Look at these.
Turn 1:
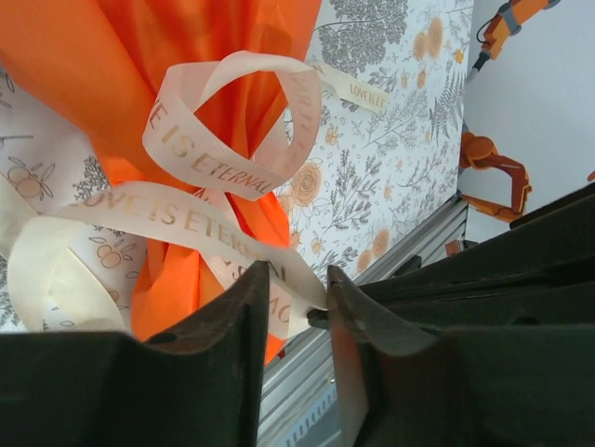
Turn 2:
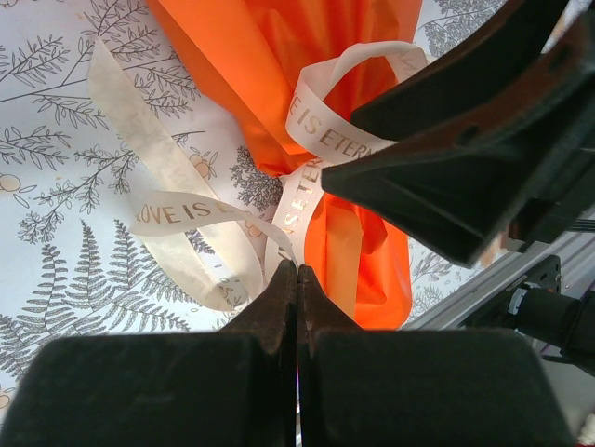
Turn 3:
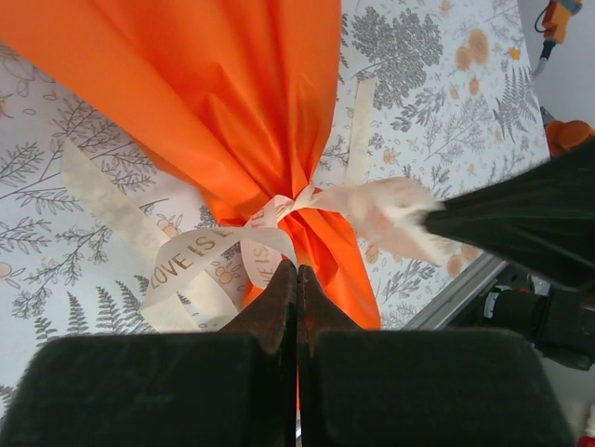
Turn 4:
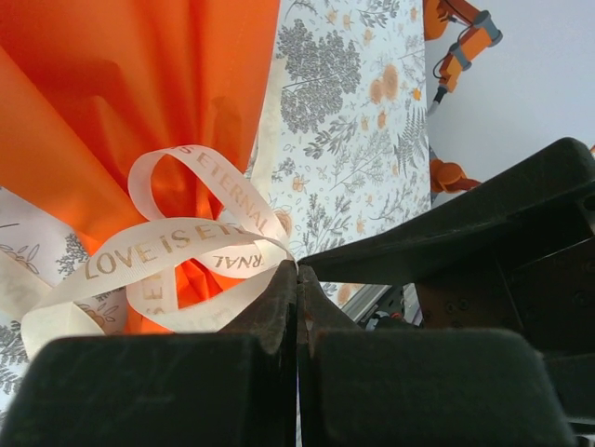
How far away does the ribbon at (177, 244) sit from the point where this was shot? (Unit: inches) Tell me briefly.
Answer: Looks like 6.3 in.
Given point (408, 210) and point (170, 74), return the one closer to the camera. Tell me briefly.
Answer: point (170, 74)
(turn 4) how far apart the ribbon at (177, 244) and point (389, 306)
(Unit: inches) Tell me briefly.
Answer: Just about 18.3 in.
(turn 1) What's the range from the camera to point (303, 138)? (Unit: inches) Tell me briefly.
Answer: Roughly 8.0 in.
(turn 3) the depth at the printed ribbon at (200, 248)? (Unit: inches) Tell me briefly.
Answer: The camera is 6.2 in from the printed ribbon at (200, 248).
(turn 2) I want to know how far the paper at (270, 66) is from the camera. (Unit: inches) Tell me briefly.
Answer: Depth: 7.6 in.
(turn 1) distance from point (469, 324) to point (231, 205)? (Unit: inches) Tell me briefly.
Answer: It comes to 5.2 in.
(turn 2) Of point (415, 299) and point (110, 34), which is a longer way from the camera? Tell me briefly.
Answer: Point (415, 299).
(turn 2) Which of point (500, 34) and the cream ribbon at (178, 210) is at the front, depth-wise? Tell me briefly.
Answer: Should be point (500, 34).
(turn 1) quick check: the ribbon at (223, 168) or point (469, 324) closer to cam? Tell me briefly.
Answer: Point (469, 324) is nearer.
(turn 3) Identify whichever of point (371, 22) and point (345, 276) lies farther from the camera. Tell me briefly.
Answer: point (371, 22)
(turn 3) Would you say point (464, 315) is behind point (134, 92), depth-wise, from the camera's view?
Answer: yes
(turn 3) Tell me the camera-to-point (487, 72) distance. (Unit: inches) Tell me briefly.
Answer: Roughly 19.4 in from the viewpoint.
